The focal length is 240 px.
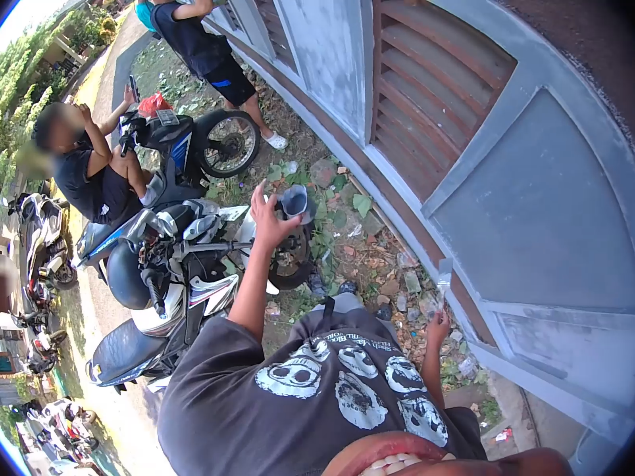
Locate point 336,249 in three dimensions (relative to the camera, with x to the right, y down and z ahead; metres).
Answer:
(0.124, 0.075, 1.589)

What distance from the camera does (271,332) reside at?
1582 mm

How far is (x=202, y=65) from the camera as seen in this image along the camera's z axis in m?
0.98

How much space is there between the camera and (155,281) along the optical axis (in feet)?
1.95

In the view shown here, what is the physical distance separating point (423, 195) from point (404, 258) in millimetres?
592

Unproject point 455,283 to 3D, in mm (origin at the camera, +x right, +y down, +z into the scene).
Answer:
(664, 220, 1023)

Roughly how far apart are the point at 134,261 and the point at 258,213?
1.714 feet

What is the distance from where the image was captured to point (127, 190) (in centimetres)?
114.5

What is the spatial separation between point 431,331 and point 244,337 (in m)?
0.53

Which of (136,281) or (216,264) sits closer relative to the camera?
(136,281)

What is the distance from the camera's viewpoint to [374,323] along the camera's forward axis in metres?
0.59

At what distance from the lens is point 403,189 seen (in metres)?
1.02

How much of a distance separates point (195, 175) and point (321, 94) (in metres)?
0.97

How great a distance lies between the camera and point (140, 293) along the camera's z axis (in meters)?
0.69

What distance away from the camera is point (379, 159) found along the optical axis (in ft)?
3.41

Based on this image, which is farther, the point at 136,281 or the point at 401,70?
the point at 136,281

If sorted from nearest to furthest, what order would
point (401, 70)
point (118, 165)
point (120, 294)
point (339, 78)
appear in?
point (401, 70) < point (120, 294) < point (339, 78) < point (118, 165)

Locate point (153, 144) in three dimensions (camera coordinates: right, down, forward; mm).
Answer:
(-926, -528, 1073)

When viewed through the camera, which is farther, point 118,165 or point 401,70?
point 118,165

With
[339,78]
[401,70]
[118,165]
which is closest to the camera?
[401,70]

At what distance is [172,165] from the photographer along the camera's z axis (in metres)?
1.36

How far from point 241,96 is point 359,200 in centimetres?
99.8

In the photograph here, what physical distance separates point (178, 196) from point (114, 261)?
3.094 ft
